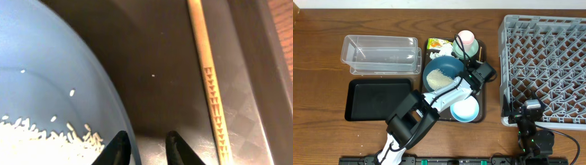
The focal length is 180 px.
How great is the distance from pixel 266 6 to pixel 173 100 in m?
0.076

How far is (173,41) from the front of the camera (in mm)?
109

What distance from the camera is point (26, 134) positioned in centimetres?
11.4

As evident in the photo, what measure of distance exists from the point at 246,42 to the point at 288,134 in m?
0.059

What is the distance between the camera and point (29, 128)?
0.373 ft

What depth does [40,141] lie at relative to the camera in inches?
4.46

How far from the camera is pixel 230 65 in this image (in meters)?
0.106

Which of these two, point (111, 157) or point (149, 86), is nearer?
point (111, 157)

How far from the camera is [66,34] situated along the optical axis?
0.107m

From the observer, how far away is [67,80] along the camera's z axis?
0.108m

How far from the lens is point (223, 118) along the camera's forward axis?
4.30 inches

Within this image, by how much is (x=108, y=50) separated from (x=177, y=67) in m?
0.044

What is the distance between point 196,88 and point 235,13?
4.9 cm

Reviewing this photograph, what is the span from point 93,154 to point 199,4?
0.108 m

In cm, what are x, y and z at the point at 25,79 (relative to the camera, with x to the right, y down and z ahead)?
(-7.5, -0.2, 11.1)

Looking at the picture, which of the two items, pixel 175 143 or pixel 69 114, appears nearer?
pixel 175 143

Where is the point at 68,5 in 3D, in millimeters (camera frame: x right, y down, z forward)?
(-50, -49, 115)

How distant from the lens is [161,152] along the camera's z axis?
0.115 meters

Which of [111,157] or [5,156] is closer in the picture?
[111,157]

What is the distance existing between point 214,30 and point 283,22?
0.041m

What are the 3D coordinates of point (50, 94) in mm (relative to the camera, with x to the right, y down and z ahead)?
(-59, 8, 111)
